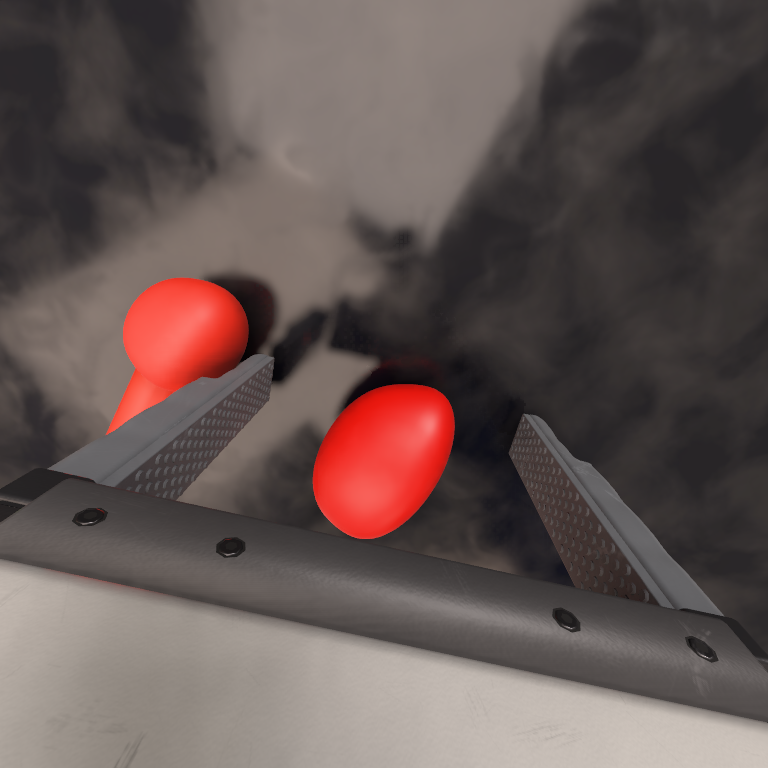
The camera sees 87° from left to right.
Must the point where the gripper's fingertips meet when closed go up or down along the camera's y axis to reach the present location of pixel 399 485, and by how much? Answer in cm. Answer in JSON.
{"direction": "down", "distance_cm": 3.2}

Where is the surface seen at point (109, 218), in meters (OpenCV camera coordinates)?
(-0.134, -0.081, 0.196)

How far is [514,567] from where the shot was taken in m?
0.251

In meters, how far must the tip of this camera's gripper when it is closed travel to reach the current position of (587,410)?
0.104

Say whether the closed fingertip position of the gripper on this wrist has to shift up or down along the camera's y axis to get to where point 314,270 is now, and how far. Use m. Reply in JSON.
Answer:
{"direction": "up", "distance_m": 0.068}

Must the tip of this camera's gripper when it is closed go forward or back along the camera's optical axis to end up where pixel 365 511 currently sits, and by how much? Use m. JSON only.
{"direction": "back", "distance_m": 0.031}

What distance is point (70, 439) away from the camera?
237 mm

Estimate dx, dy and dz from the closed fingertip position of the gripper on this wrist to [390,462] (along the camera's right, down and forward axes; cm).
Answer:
(-0.3, 2.2, -3.5)

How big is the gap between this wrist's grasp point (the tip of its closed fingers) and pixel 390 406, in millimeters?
28

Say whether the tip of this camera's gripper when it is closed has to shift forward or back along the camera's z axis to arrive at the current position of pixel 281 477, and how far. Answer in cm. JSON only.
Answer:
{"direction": "forward", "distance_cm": 3.0}

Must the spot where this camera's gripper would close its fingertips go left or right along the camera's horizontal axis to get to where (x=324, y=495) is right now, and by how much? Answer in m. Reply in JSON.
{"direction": "left", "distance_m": 0.033}

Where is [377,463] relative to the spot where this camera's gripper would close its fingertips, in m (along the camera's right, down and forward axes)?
(-0.008, 0.023, -0.034)

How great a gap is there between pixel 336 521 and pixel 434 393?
0.246 ft

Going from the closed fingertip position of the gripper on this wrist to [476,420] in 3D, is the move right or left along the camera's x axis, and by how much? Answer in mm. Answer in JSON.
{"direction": "right", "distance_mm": 45}

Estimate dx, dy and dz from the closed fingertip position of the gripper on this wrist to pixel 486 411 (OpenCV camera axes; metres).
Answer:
(0.050, 0.003, 0.010)

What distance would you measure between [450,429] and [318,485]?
67 millimetres

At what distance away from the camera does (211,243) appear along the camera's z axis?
0.197 meters

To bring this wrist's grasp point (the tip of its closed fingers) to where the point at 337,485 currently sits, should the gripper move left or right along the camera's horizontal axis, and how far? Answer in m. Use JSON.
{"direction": "left", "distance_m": 0.026}

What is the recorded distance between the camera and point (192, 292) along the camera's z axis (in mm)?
168

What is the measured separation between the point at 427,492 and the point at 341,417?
5.3 cm
